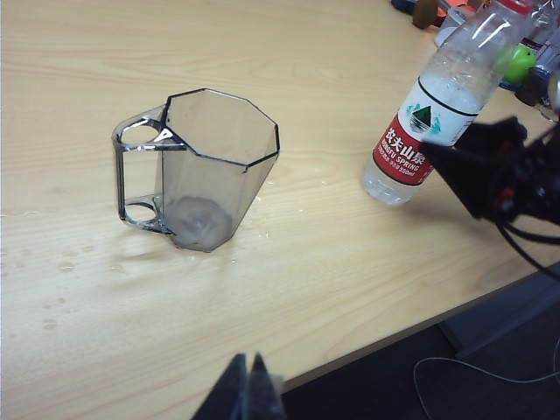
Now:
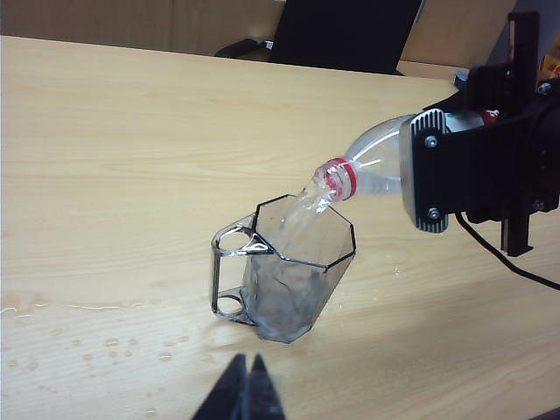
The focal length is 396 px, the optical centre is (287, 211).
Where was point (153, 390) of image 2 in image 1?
[52, 302]
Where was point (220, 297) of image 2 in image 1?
[128, 203]
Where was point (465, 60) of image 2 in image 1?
out of view
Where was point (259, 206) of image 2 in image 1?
[170, 97]
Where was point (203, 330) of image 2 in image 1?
[110, 239]
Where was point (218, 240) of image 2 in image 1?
[119, 133]
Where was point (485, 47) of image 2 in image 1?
out of view
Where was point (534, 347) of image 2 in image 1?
[444, 253]
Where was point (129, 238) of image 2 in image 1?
[17, 139]
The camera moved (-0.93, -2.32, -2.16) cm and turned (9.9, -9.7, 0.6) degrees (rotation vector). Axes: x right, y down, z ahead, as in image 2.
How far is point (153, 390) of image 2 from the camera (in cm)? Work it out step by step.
Match in image 1: (52, 302)
Lens distortion: small
Corrected for the turn = (52, 302) rotated by (-9.9, 9.7, -0.6) degrees = (127, 369)
Disparity in x = 127 - 153 = -26 px
Pixels from centre = 127 - 287 = -160 px
Depth = (focal length × move right - pixels from centre × move ahead) / disparity = (396 × (-0.93) - (-160) × (-2.16)) / (-26) = (-368.28 - 345.6) / (-26) = -713.88 / (-26) = 27.5 cm
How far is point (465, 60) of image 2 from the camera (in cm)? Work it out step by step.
Match in image 1: out of view, so can't triangulate
Depth by eye ≈ 199.1 cm
